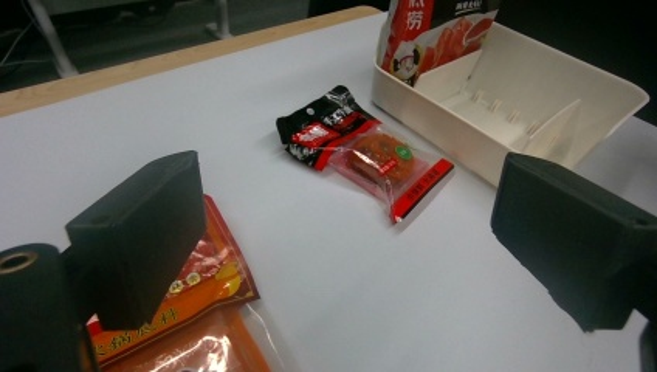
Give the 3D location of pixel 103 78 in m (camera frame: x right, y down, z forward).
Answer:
(-0.268, -0.128, 0.396)

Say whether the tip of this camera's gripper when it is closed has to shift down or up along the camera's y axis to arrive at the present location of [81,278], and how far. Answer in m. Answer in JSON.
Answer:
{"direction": "down", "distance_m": 0.020}

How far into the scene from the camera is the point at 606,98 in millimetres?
334

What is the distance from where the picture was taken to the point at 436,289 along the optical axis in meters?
0.248

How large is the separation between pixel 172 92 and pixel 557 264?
0.393 meters

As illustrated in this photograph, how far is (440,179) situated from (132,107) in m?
0.319

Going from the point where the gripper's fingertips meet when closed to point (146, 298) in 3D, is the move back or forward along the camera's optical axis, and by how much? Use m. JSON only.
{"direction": "back", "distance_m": 0.042}

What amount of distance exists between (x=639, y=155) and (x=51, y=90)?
689 mm

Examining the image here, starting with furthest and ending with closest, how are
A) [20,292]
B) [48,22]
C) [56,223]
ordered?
1. [48,22]
2. [56,223]
3. [20,292]

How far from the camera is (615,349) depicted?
0.768 ft

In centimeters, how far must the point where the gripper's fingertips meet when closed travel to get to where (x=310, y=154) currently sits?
20.7

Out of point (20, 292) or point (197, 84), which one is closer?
point (20, 292)

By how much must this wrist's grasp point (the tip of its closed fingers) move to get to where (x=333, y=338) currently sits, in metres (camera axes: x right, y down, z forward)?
(-0.001, 0.102, 0.108)

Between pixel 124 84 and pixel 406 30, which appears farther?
pixel 124 84

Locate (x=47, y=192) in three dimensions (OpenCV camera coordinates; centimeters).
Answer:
(-22.2, 0.5, 26.3)

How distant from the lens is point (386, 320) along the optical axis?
22.8 centimetres

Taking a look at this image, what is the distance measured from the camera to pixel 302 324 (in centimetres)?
21.9

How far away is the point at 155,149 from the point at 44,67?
1.670m

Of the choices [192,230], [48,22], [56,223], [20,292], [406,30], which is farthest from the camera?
[48,22]

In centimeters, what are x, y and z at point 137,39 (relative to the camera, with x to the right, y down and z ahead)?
(-100.0, -76.8, 174.5)

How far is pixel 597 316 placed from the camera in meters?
0.066

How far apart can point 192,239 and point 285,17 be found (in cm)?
233.5

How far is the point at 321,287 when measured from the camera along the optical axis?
239 mm

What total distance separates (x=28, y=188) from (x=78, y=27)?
1.980 metres

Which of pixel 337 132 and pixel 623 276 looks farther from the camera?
pixel 337 132

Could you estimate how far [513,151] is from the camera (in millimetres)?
286

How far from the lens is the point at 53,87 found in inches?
14.75
